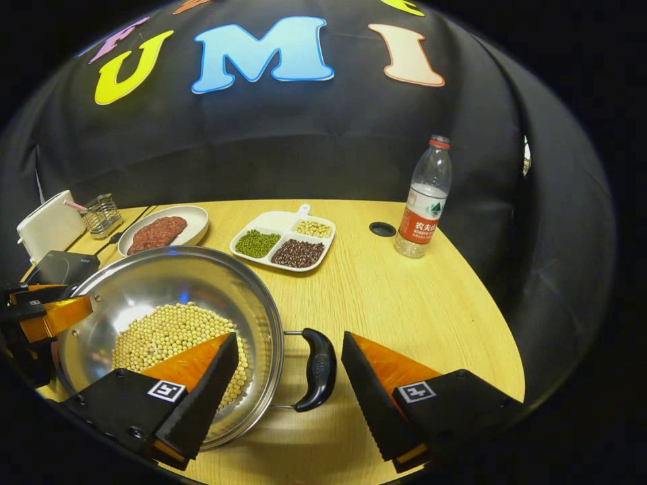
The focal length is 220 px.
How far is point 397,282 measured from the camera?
31.1 cm

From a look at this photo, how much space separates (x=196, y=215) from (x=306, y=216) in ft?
0.83

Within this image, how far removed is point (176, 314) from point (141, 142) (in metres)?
0.59

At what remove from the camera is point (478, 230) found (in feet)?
1.97

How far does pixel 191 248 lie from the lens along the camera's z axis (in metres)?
0.23

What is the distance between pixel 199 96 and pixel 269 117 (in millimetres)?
210

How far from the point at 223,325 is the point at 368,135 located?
0.55m

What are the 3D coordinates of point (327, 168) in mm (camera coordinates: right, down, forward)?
(16, -217, 529)

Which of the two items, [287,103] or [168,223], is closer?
[168,223]

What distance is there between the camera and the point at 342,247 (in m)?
0.38

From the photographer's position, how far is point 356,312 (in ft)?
0.85

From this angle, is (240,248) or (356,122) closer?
(240,248)

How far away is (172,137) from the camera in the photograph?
0.42 metres

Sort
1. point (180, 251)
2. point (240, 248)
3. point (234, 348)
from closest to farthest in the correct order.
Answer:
1. point (234, 348)
2. point (180, 251)
3. point (240, 248)

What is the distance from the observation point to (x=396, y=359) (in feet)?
0.34

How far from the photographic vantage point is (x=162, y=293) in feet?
0.74

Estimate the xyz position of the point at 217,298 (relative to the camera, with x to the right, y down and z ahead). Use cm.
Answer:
(-12.6, 7.7, 23.0)

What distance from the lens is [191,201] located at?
1.779 feet

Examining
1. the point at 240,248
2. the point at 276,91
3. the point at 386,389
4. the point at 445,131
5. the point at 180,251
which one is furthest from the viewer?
the point at 445,131

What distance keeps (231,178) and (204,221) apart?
186 mm

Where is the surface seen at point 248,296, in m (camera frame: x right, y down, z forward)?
(-0.074, 0.061, 0.201)

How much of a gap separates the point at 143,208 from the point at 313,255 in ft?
1.89

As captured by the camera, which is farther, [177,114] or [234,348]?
[177,114]
